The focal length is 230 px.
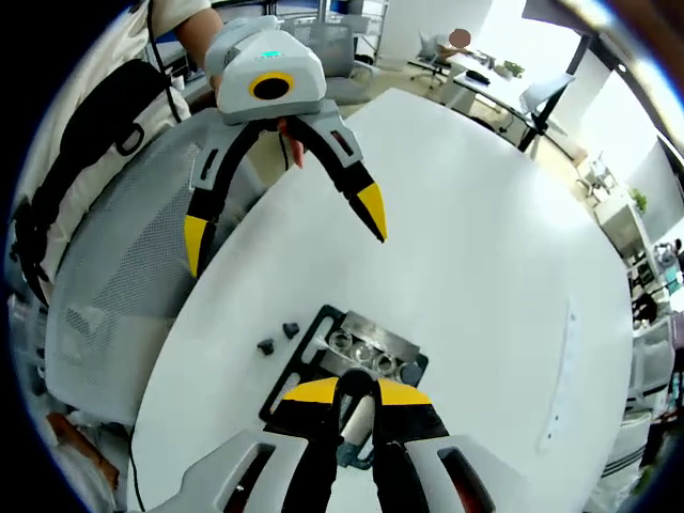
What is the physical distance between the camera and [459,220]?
13.00 inches

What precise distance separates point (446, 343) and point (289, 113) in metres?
0.29

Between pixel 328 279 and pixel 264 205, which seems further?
pixel 264 205

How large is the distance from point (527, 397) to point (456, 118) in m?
0.69

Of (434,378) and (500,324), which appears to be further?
(500,324)

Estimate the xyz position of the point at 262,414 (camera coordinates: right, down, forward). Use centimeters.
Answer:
(-9.7, 15.6, 19.7)

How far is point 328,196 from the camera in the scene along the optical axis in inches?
12.53

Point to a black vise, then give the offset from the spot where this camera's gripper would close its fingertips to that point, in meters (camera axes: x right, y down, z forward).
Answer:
(311,358), offset (-0.048, 0.034, 0.107)

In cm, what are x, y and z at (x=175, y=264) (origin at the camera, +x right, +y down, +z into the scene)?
(-25.0, -0.9, 25.2)

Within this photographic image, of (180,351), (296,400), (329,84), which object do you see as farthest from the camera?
(329,84)

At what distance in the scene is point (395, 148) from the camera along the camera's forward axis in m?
0.38

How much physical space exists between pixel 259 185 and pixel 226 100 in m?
0.22

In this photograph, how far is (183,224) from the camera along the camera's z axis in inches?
9.80

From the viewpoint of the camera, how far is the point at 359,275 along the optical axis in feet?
0.91

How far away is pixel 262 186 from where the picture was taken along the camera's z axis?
0.32 metres

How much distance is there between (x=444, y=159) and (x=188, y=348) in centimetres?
53.2

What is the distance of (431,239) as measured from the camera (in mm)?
308

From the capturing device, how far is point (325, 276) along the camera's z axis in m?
0.27
